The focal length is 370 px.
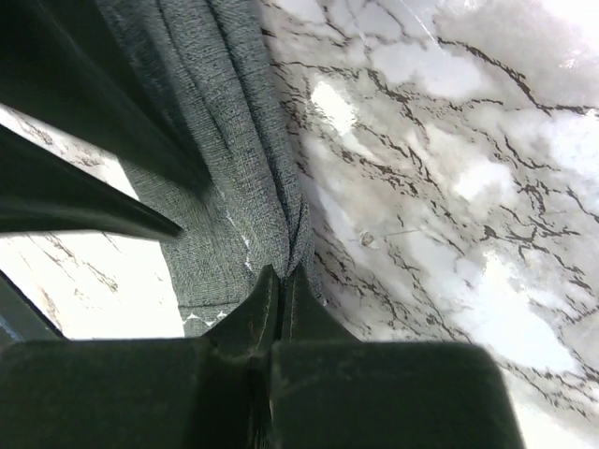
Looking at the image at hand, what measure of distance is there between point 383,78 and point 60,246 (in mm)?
237

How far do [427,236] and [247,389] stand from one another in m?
0.099

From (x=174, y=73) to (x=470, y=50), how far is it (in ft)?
0.331

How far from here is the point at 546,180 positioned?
0.108 metres

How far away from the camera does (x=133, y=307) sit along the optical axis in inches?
9.36

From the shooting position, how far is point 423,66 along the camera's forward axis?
0.110 m

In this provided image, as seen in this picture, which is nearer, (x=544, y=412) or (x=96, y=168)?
(x=544, y=412)

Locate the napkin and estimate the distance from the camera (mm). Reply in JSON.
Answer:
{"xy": [225, 168], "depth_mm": 142}

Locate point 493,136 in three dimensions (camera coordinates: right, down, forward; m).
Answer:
(0.057, -0.027, 0.109)

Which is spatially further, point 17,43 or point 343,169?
point 343,169

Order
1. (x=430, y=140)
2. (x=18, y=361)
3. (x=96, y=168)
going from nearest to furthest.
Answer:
1. (x=18, y=361)
2. (x=430, y=140)
3. (x=96, y=168)

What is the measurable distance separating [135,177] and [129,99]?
2.58 inches

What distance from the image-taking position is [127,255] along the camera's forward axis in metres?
0.216

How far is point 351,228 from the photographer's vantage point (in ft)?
0.472

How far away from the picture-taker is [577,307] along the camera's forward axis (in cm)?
12.0

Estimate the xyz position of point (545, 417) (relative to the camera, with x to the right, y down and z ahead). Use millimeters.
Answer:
(95, 75, 142)

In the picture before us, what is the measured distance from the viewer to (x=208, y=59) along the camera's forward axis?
5.08 inches

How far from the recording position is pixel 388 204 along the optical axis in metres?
0.133
